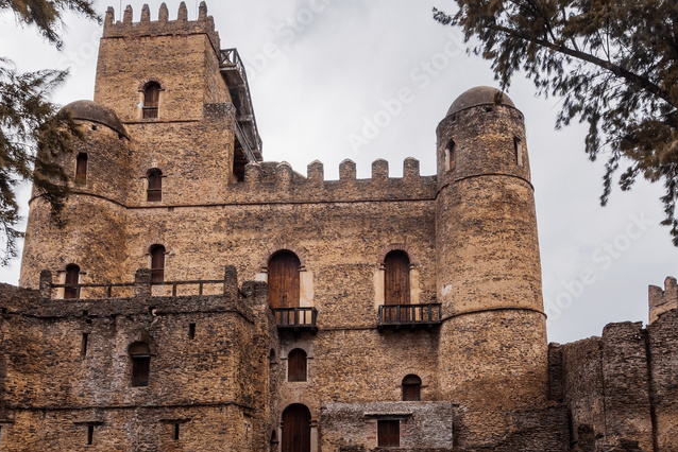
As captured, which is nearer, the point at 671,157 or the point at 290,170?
the point at 671,157

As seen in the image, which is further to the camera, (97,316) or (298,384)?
(298,384)

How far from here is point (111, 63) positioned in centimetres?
3180

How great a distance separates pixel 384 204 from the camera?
28.8m

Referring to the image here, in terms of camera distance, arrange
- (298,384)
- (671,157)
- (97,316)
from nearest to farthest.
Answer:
(671,157) → (97,316) → (298,384)

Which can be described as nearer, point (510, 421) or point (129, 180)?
point (510, 421)

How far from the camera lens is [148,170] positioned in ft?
98.1

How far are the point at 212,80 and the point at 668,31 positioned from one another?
2066 cm

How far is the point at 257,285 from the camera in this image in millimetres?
24773

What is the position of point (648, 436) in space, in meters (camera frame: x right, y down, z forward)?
(7.51, 5.12, 18.84)

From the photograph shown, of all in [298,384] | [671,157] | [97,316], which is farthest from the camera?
[298,384]

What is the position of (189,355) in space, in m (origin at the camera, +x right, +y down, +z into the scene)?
(-4.14, 3.62, 21.61)

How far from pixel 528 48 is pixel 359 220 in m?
13.6

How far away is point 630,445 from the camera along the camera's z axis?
1844 cm

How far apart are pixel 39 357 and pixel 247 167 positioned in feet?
35.1

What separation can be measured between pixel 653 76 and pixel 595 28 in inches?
65.0

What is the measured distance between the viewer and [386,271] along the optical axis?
28.2 m

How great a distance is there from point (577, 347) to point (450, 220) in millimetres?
6281

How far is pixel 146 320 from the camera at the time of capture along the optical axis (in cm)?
2213

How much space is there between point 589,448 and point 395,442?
547cm

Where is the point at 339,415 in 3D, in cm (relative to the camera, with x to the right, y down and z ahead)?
(1, 543, 2222)

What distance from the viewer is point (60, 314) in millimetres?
22671

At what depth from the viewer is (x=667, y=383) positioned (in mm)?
18959
